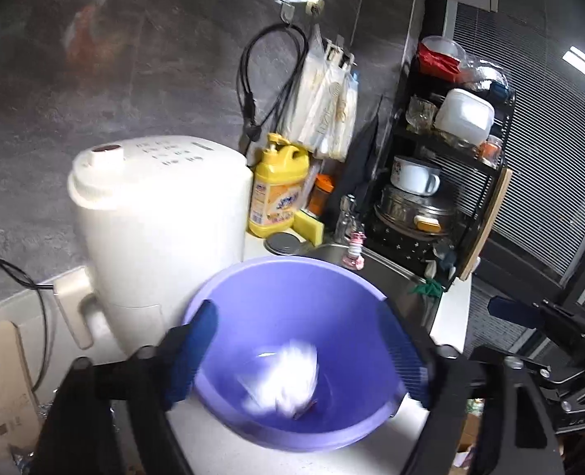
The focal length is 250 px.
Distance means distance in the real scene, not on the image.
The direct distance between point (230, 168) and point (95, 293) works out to 8.6 inches.
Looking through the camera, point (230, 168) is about 9.4 inches away.
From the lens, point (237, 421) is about 4.8 inches away.
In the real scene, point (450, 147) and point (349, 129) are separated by 10.7 inches, point to point.
